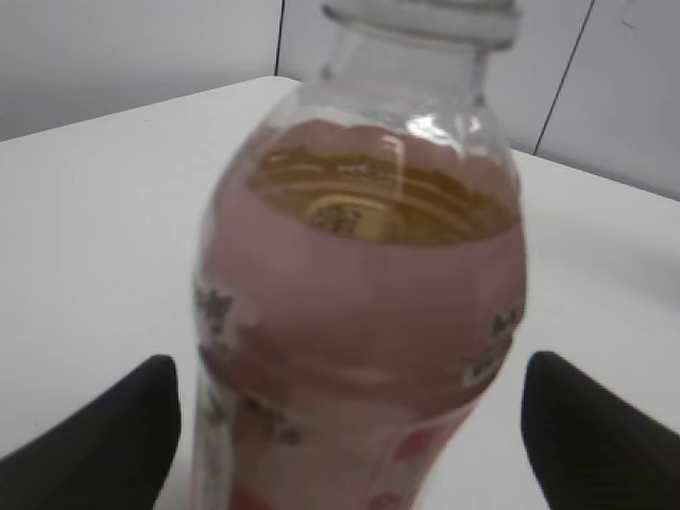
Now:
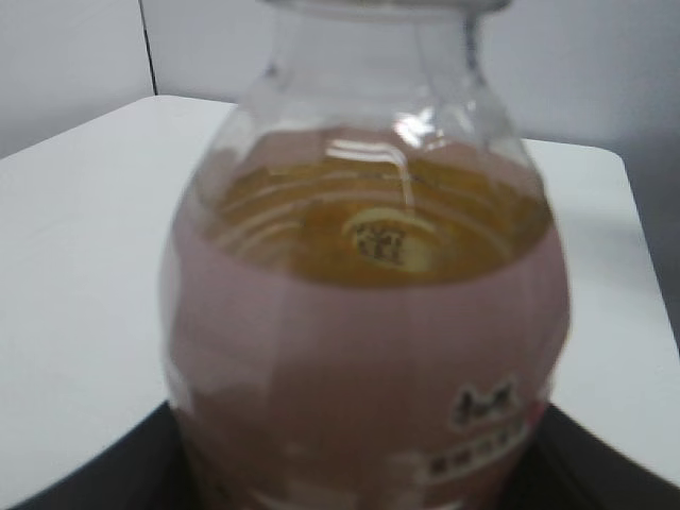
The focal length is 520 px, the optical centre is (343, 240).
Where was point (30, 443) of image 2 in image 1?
[182, 339]
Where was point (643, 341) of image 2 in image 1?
out of view
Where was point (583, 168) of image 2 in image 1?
[658, 221]
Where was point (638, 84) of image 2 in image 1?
out of view
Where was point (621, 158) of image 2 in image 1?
out of view
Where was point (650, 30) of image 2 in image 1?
out of view
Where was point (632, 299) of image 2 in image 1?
out of view
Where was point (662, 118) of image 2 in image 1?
out of view
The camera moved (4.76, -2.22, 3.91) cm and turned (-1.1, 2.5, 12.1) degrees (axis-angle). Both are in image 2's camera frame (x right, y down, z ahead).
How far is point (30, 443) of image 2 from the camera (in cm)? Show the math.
Same point in image 1: (182, 339)
Lens distortion: small
With the camera's turn undone = (182, 339) rotated by (1.1, -2.5, -12.1) degrees = (181, 364)
Shift in x = 181 - 30 = 151 px
Pixels from centre = 181 - 343 = -162 px
Depth = (focal length * move right - pixels from centre * move ahead) / shift = (520 * 4.76 - (-162) * 3.91) / 151 = (2475.2 - (-633.42)) / 151 = 3108.62 / 151 = 20.6 cm
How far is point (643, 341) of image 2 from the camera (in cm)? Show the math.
Same point in image 1: out of view, so can't triangulate
Depth by eye ~ 26.4 cm
